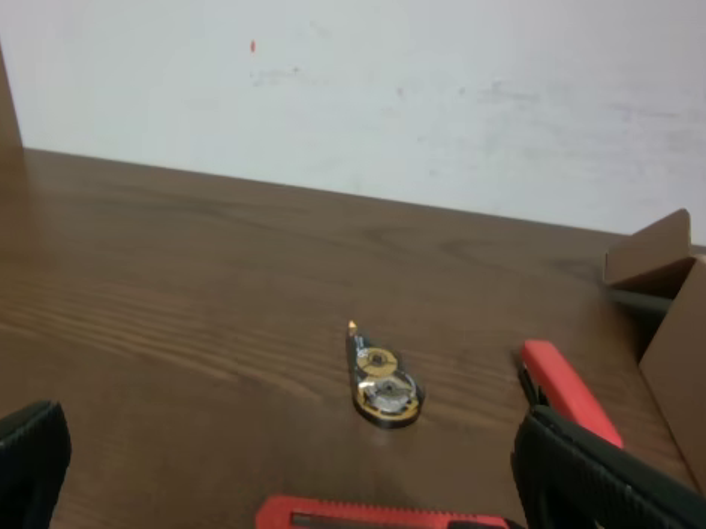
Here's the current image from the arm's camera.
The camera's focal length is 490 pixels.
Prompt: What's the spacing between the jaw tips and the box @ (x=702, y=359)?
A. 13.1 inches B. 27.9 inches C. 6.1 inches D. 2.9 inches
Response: A.

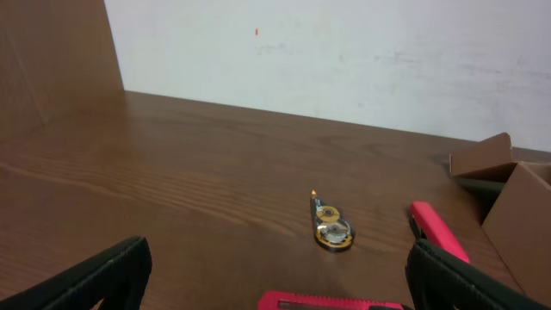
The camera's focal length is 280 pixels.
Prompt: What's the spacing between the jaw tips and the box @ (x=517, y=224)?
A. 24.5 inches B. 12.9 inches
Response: B.

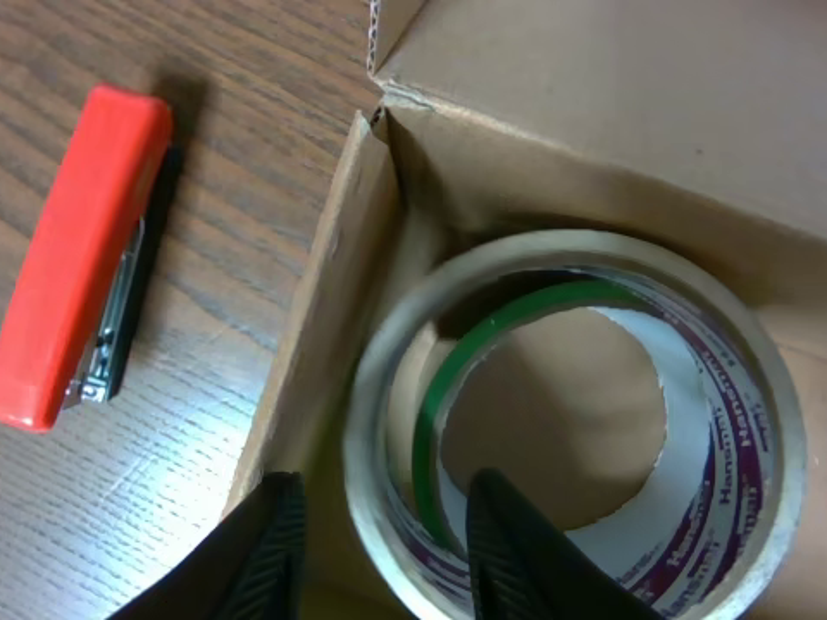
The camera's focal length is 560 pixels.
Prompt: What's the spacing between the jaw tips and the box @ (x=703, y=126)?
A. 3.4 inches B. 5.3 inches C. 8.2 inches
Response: A.

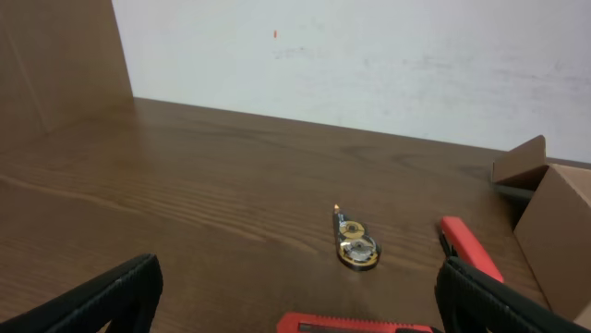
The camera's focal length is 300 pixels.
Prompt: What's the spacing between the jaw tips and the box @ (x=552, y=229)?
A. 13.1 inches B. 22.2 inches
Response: A.

